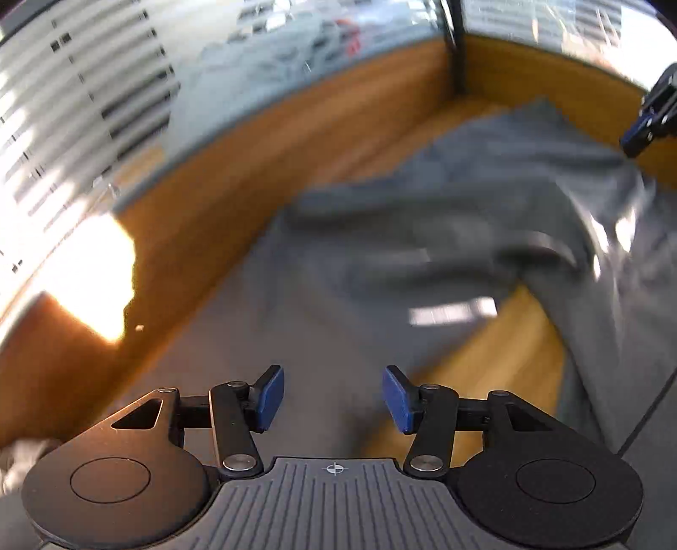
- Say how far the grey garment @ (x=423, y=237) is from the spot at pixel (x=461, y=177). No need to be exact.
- ~9 cm
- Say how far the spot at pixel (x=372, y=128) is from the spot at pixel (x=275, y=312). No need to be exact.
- ~26 cm
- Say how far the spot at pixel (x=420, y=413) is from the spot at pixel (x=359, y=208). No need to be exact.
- ~24 cm
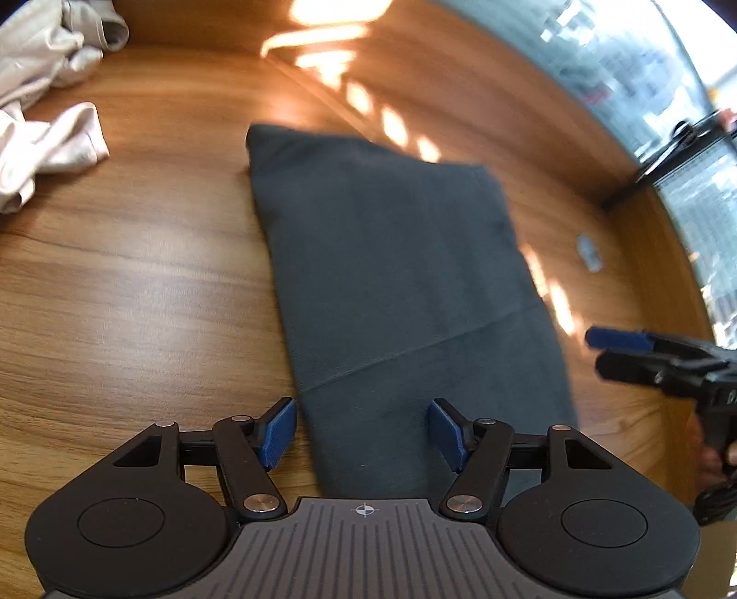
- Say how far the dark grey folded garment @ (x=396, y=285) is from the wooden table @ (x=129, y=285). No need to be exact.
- ~15 cm
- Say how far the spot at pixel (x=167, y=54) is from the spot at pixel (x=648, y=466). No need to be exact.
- ~73 cm
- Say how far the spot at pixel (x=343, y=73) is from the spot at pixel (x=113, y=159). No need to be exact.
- ~26 cm
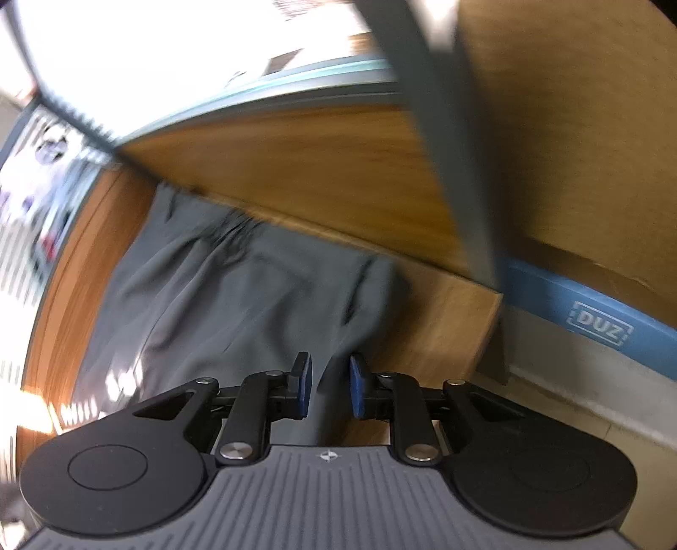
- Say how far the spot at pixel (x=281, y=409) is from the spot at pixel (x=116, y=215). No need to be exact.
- ~60 cm
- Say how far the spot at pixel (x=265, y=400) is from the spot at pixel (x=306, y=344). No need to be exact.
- ~12 cm
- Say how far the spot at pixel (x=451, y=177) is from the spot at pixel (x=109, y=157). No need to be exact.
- ~62 cm
